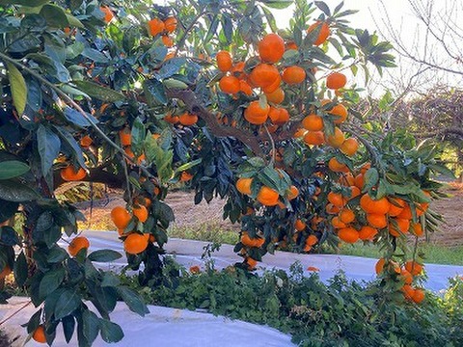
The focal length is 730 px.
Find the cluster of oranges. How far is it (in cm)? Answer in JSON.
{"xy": [132, 236], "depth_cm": 175.9}
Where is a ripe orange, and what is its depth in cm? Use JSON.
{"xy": [264, 76], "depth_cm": 168.7}
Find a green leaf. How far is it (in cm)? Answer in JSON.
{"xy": [17, 88], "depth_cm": 125.3}
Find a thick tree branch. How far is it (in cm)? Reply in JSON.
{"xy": [214, 122], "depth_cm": 198.7}
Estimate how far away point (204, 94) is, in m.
2.105
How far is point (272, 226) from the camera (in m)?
2.782
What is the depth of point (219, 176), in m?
2.213
